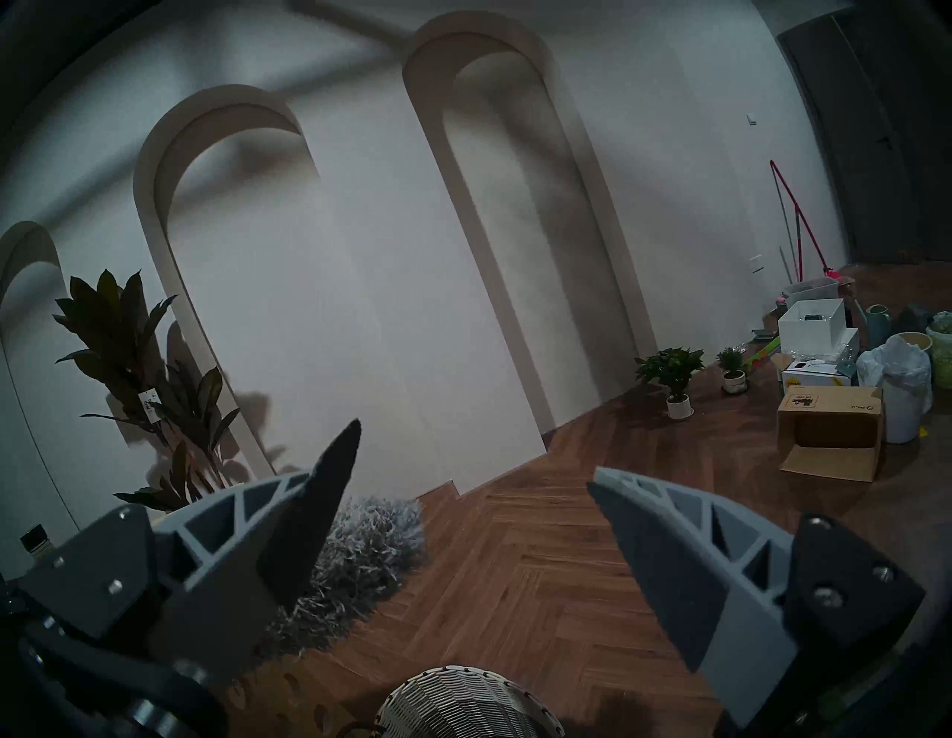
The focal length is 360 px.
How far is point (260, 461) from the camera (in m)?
1.634
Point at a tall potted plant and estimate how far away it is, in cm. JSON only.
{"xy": [672, 367], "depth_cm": 163.9}
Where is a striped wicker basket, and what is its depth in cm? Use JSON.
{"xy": [447, 700], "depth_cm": 58.0}
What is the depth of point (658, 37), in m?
1.720
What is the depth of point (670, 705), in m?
0.593
